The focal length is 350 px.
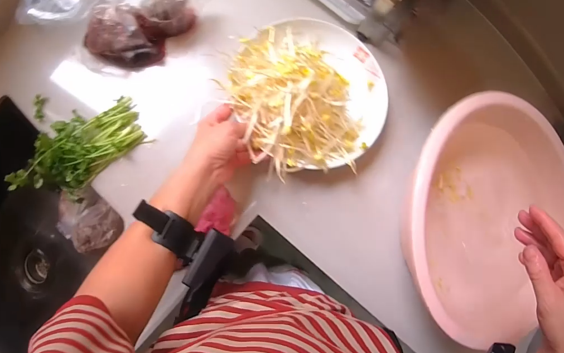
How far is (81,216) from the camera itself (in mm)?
573

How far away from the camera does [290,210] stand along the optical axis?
0.471 meters

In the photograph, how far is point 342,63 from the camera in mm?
487

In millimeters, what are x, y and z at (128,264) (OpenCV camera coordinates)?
(-140, 81, 286)

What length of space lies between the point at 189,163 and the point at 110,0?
28.9cm

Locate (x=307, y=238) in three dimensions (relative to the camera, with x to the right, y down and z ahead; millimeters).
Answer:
(36, 84, 468)

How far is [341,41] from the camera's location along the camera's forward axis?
480 mm

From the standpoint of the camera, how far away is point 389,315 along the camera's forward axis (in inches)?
18.47

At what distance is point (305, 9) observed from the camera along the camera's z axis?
53.7 centimetres

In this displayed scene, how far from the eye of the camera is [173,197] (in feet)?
1.113

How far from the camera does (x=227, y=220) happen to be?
457mm

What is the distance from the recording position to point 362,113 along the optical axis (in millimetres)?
470

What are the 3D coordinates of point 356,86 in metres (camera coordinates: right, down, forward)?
(0.110, -0.130, 0.482)
